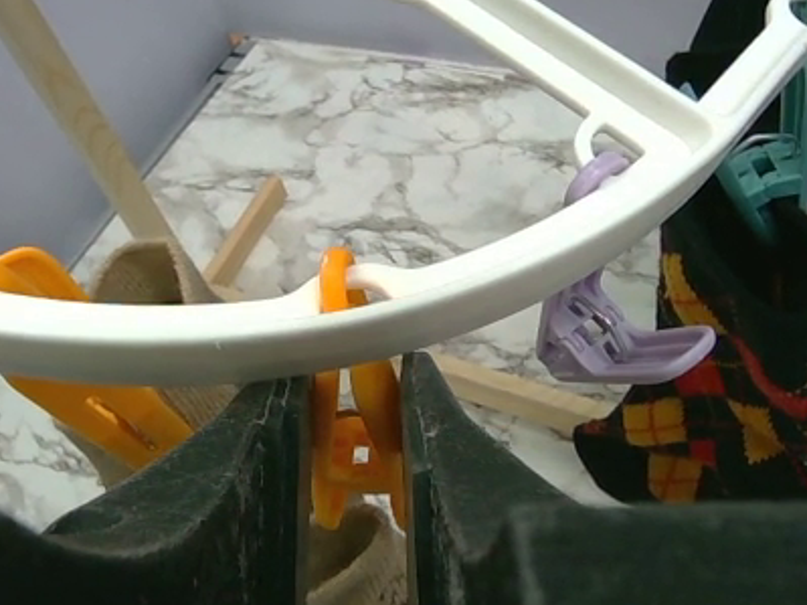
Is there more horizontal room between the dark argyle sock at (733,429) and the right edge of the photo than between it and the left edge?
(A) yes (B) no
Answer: B
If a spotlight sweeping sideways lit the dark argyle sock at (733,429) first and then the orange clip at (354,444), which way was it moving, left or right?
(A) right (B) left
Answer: B
